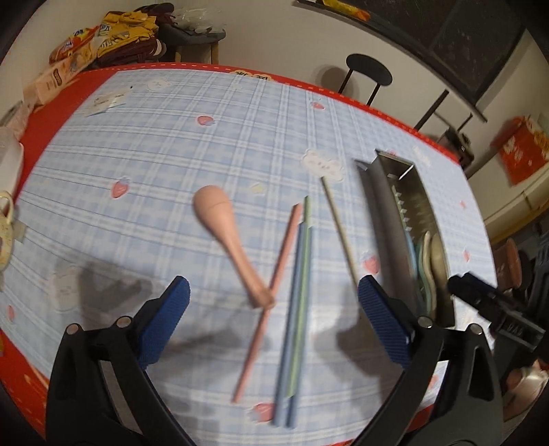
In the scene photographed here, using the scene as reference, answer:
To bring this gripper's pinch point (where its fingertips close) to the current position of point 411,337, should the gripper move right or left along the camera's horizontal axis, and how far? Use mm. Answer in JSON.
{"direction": "right", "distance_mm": 51}

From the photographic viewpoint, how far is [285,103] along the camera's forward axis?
356 mm

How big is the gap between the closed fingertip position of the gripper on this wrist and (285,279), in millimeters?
85

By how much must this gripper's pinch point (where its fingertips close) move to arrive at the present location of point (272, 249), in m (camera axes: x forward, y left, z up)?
(0.092, 0.002, 0.004)

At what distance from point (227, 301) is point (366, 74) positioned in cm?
111.9

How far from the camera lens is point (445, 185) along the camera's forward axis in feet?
1.296

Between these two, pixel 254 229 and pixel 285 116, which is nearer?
pixel 254 229

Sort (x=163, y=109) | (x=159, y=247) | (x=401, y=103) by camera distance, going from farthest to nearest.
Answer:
1. (x=401, y=103)
2. (x=163, y=109)
3. (x=159, y=247)

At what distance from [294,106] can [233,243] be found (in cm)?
29.4

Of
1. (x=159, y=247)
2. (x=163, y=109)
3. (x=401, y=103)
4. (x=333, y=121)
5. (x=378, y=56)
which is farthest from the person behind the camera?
(x=401, y=103)

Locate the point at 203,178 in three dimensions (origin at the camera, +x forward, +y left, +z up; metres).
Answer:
(0.241, 0.085, 0.050)

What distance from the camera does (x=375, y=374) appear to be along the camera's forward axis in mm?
178

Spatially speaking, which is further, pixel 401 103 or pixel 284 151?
pixel 401 103

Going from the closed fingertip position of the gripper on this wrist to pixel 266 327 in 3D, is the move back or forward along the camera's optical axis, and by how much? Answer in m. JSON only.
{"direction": "forward", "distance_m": 0.054}

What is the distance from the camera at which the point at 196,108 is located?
0.296 metres

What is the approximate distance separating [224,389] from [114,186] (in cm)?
25.9

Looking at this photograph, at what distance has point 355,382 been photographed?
170 millimetres

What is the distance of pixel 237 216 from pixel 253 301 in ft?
0.303

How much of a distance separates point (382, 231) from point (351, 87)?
1.157m

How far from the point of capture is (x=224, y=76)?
363 mm

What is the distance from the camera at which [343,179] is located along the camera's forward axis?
296mm

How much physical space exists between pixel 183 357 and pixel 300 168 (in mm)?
267

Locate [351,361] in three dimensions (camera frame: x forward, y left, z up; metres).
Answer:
(0.182, -0.083, -0.154)

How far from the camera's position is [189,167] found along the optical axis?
243 millimetres

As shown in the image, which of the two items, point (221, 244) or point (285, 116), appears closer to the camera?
point (221, 244)

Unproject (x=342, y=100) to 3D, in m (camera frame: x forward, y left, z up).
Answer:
(0.425, -0.160, 0.284)

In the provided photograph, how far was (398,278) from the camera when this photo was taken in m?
0.228
